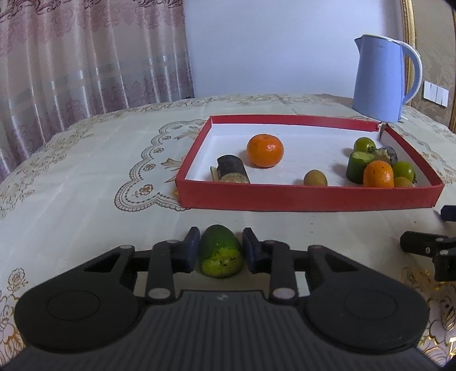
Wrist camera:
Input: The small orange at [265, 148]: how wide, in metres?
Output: about 0.044 m
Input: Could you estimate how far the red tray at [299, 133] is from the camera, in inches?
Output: about 12.7 in
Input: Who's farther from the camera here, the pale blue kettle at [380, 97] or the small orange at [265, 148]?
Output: the pale blue kettle
